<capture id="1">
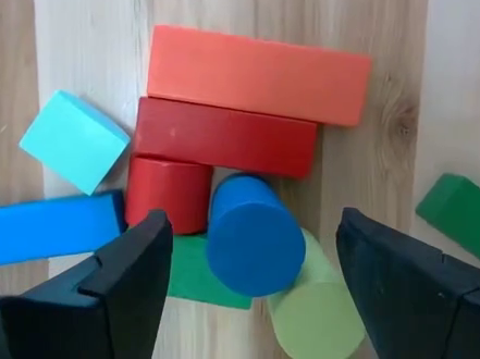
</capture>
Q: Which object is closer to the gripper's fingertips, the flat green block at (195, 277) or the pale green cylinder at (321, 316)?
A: the pale green cylinder
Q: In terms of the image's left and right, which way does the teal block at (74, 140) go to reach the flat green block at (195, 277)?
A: right
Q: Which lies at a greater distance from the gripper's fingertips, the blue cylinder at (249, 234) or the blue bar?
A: the blue bar
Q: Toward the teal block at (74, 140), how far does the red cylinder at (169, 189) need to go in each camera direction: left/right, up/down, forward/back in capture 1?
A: 39 mm left, 20 mm up, 3 mm back
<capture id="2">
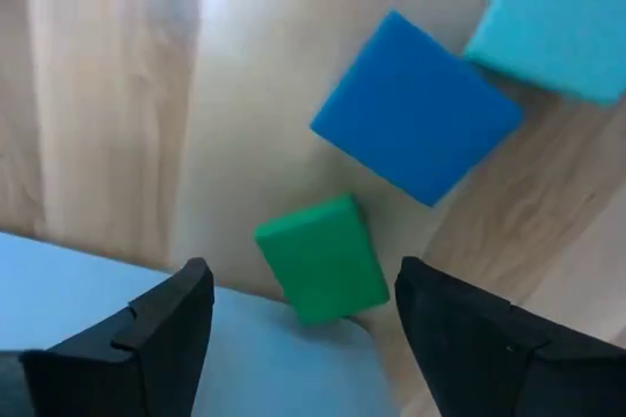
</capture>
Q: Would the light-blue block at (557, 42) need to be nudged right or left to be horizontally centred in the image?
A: left
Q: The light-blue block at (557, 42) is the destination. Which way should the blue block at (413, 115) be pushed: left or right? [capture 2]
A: right
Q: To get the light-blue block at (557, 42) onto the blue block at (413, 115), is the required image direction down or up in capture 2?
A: down
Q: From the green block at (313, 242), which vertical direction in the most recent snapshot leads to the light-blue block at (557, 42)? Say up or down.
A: up
